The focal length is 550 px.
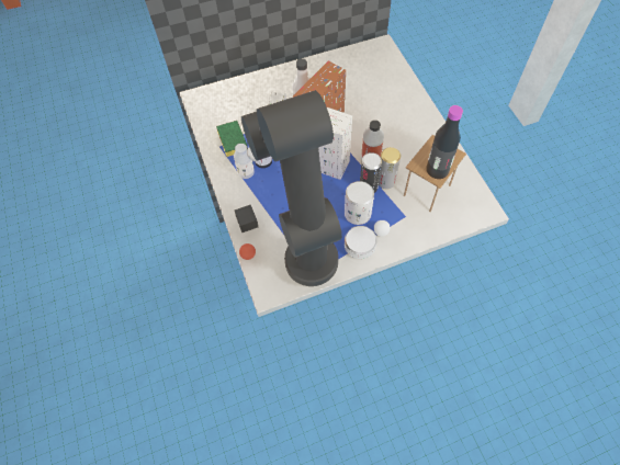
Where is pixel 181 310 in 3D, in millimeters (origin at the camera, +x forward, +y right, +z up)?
(2350, -533, -325)

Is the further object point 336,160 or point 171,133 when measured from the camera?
point 171,133

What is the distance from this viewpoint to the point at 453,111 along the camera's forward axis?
1.196 metres

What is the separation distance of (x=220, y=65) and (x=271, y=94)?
8.33 inches

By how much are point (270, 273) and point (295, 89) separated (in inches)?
20.58

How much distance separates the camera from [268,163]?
158.3 centimetres

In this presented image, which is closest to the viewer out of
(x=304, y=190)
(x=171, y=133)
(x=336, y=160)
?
(x=304, y=190)

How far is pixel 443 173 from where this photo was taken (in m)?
1.367

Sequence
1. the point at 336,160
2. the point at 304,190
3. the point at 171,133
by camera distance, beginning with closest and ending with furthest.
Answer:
1. the point at 304,190
2. the point at 336,160
3. the point at 171,133

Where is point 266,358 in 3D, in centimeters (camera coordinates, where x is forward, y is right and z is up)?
(224.7, -17.4, -50.1)

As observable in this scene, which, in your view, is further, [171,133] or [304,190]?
[171,133]

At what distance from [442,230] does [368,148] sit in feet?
1.006

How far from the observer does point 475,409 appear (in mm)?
2130

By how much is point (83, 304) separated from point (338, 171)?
1.402 m

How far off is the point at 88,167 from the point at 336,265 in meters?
1.766

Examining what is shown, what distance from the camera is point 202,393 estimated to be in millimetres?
2191

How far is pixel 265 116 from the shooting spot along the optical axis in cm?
98.5

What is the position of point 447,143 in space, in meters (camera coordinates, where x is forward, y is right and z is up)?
(1.260, 0.319, 0.208)

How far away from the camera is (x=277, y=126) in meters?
0.982

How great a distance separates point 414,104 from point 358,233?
51.2cm

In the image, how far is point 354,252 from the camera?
1.425 metres

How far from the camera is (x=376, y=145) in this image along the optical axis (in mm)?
1506
